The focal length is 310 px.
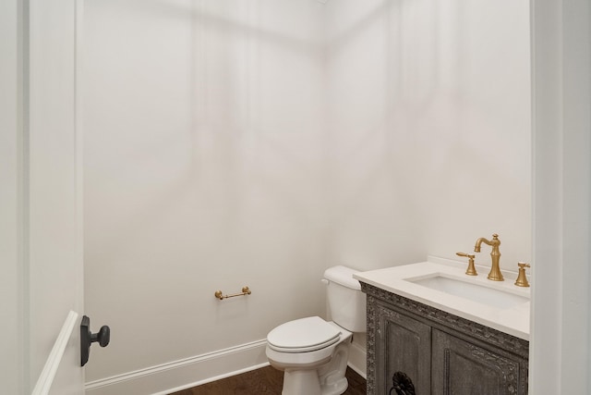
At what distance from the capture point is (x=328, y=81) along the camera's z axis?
101 inches

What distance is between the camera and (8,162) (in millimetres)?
307

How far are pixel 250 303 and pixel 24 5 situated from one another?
2.19 metres

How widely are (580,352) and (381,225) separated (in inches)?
68.0

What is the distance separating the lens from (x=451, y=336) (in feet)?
3.46

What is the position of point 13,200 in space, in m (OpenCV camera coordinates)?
(-0.29, 0.00, 0.31)

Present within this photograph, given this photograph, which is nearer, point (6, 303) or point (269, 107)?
point (6, 303)

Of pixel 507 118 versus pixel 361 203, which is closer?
pixel 507 118

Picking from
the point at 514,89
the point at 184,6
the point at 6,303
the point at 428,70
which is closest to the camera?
the point at 6,303

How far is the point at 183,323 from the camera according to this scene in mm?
2068

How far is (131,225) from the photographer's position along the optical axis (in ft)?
6.31

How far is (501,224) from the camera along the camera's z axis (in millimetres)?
1394

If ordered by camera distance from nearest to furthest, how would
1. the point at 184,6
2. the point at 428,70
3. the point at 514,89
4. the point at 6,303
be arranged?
the point at 6,303 → the point at 514,89 → the point at 428,70 → the point at 184,6

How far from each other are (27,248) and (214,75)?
6.72 feet

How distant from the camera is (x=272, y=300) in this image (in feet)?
7.78

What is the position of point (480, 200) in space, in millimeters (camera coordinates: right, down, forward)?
(883, 13, 1473)

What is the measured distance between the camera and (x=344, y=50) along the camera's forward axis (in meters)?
2.36

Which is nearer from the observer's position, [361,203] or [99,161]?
[99,161]

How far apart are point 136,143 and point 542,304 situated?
6.84 feet

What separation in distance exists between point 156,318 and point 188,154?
3.56ft

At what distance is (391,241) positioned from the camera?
1.96 metres

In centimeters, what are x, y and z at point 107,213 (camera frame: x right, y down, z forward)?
(-113, 9, 186)

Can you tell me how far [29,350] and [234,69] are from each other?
85.7 inches
